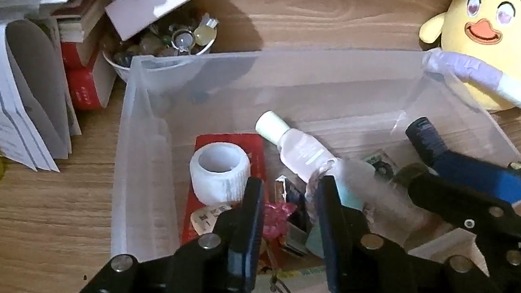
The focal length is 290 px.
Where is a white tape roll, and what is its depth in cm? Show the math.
Position in the image: (220, 168)
Opposite edges: (190, 176), (250, 170)
Size in the image = √((250 - 190)² + (176 - 170)²) = 60 px
True size ≈ 3.7 cm
Depth = focal length · true size / size in the image = 290 · 3.7 / 60 = 17.9 cm
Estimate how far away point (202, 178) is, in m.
0.16
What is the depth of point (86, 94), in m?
0.20
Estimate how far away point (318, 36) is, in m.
0.35
